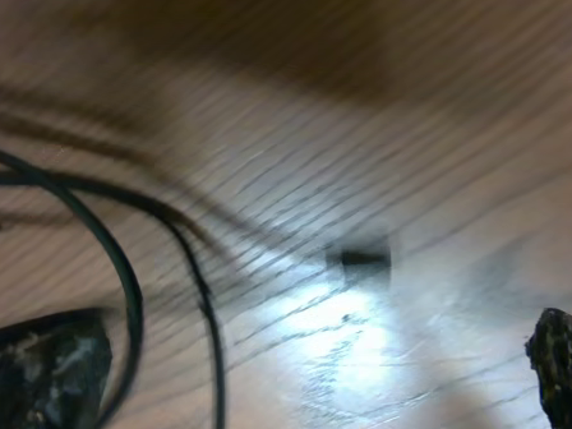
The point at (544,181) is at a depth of 6 inches.
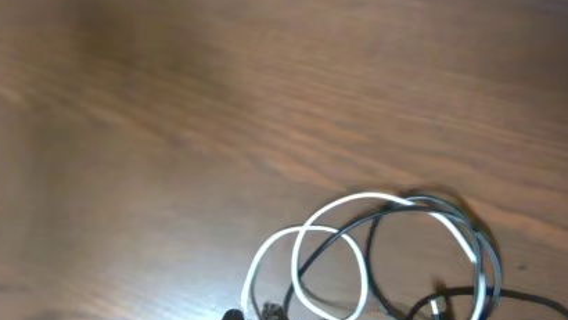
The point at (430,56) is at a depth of 17 inches.
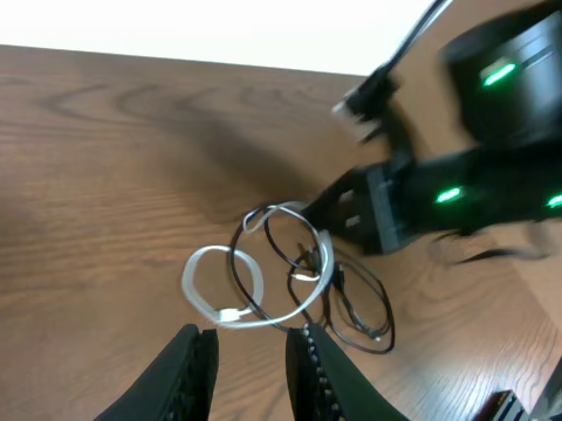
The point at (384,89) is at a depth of 12 inches.
